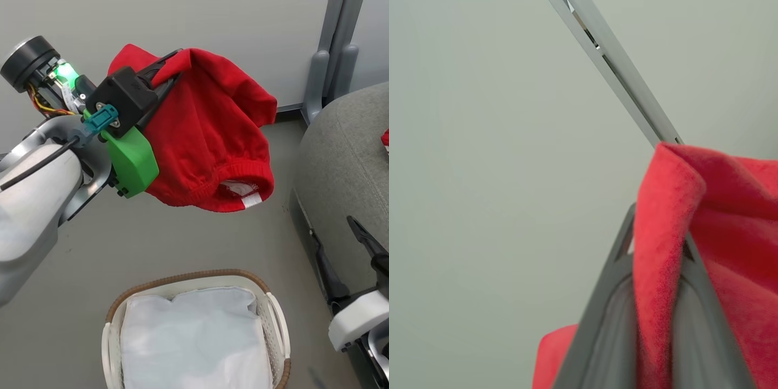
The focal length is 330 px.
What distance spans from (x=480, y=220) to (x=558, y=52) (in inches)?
13.86

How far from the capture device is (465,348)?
1.856 feet

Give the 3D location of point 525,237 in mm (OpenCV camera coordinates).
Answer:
(-102, 78, 623)

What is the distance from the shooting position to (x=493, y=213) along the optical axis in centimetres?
60.0

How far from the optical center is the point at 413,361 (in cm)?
53.1

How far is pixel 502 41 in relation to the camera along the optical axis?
61.8cm

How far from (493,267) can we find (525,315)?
0.358ft

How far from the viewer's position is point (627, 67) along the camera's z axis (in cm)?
74.6

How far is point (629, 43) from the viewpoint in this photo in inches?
29.49

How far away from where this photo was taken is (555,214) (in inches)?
25.69

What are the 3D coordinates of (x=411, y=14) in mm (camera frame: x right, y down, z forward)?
(-254, -269, 548)

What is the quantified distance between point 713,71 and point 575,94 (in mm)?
435

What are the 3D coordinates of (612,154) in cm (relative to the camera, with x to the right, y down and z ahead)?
(6.4, -8.6, 71.7)

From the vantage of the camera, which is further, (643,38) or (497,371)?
(643,38)

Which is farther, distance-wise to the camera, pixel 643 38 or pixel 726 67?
pixel 726 67

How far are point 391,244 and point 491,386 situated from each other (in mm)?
289

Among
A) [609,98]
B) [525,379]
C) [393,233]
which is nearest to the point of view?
[393,233]

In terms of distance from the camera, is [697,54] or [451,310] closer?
[451,310]

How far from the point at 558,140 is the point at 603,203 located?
15.7 centimetres

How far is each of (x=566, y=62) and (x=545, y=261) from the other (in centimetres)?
39.1

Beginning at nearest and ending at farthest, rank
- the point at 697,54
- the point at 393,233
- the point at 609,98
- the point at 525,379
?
the point at 393,233 < the point at 525,379 < the point at 609,98 < the point at 697,54

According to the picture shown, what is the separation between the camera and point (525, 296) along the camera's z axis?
617mm

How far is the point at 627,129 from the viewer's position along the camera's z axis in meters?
0.739
